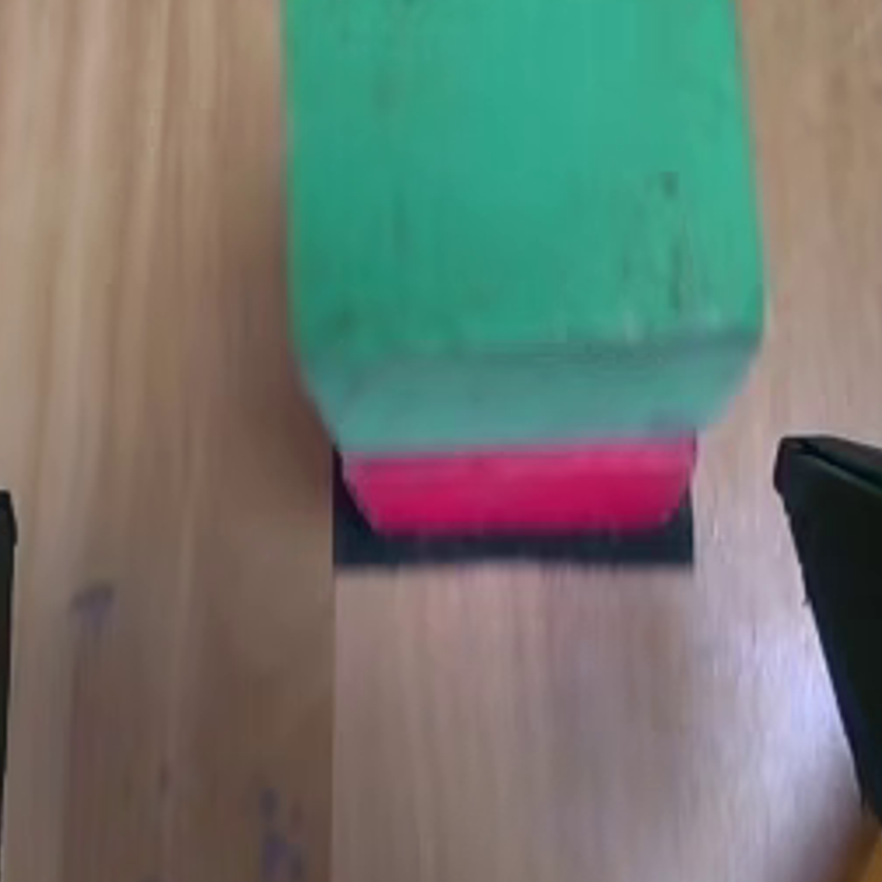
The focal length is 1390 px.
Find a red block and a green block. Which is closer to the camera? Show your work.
Red block: pixel (624, 484), depth ≈ 16.5 cm
Green block: pixel (523, 208), depth ≈ 11.9 cm
Comparison: 11.9 < 16.5
Closer to the camera: green block
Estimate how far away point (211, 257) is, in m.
0.210
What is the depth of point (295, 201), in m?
0.123
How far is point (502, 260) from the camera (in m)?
0.119
